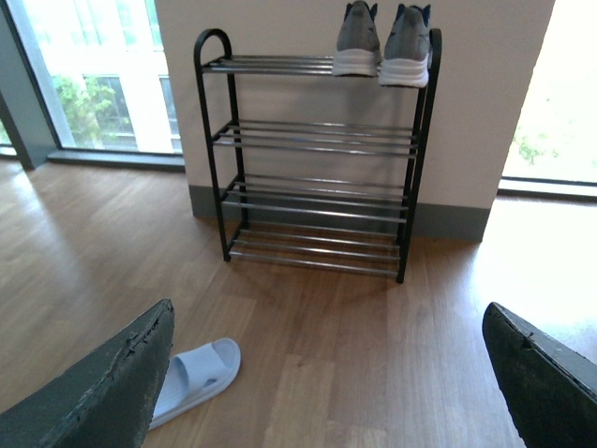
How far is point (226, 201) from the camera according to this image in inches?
42.60

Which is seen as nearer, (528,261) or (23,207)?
(528,261)

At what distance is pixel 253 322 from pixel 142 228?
540mm

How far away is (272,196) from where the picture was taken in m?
1.14

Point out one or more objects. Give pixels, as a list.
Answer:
- white wall [280, 27]

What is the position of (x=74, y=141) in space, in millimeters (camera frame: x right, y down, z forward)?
(-998, -370, 1653)

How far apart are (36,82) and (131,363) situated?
1.85 meters

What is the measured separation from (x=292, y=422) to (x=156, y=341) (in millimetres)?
621

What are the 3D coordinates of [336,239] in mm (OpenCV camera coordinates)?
(111, 45, 1086)

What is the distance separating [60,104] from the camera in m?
1.58

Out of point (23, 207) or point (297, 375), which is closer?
point (297, 375)

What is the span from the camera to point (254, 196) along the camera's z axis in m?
1.14

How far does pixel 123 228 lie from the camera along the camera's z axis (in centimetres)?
113.6

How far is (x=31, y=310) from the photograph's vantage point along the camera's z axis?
850 mm

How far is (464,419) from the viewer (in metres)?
0.62

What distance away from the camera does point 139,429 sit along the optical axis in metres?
0.08

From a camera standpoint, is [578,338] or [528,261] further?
[528,261]

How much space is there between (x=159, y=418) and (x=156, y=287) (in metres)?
0.35
